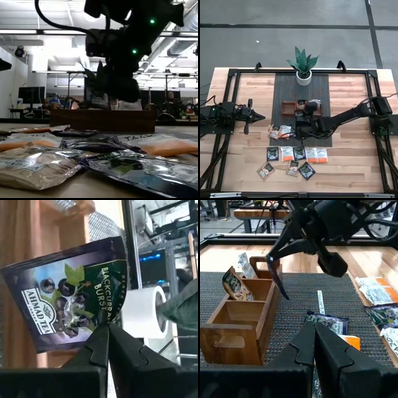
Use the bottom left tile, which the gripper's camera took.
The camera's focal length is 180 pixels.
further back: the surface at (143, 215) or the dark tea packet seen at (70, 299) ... The surface at (143, 215).
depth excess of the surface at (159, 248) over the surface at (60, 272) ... 2.60m.
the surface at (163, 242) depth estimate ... 2.86m.
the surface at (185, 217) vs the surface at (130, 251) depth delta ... 2.41m.
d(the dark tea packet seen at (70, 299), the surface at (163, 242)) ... 3.08m.
